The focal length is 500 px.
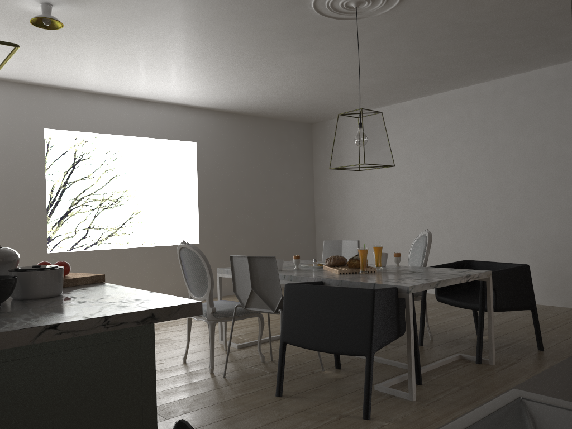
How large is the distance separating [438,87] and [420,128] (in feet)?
1.94

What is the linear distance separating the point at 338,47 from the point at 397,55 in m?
0.61

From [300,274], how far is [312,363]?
23.0 inches

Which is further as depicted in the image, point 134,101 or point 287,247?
point 287,247

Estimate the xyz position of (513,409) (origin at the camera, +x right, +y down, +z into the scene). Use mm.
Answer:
(341, 292, 742)

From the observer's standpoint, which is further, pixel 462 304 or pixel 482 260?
pixel 482 260

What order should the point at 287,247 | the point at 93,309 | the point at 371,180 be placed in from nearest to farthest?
1. the point at 93,309
2. the point at 371,180
3. the point at 287,247

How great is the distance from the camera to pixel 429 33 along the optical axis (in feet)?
12.8

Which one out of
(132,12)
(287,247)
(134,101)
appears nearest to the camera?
(132,12)

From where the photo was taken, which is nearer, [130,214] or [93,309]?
[93,309]

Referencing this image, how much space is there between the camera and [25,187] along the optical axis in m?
4.87

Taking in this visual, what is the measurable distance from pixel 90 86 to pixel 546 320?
15.9ft

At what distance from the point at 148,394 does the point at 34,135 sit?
171 inches

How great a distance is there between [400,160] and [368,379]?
14.2 feet

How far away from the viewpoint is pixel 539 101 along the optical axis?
4980 mm

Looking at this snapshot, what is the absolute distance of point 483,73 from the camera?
5.07 m

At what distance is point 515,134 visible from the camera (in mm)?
5165

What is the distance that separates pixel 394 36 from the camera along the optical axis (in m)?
3.93

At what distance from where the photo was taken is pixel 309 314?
260 cm

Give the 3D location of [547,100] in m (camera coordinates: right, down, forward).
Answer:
(2.60, -1.13, 4.92)

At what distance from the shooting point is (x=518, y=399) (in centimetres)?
76

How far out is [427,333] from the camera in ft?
12.9

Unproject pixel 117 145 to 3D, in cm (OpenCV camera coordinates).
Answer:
(-201, -82, 590)
